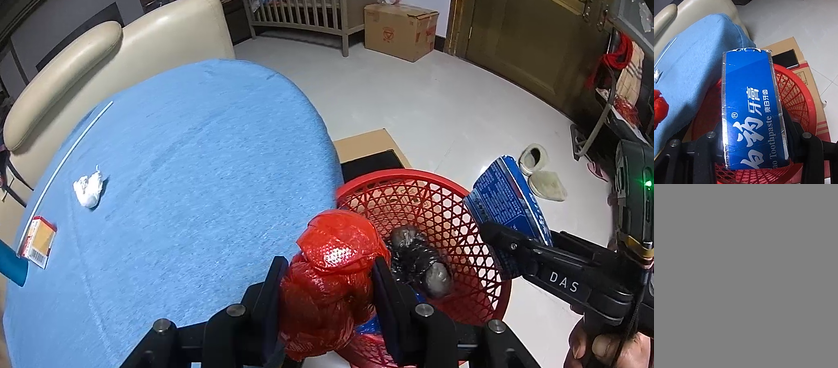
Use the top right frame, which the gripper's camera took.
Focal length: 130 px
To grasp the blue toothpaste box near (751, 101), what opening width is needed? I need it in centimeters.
Just about 4.1 centimeters.

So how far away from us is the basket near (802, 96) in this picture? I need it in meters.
Roughly 0.186 meters.

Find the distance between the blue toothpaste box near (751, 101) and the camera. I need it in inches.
Roughly 3.4 inches.

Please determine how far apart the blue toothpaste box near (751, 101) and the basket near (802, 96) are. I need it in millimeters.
I'd say 126 millimeters.

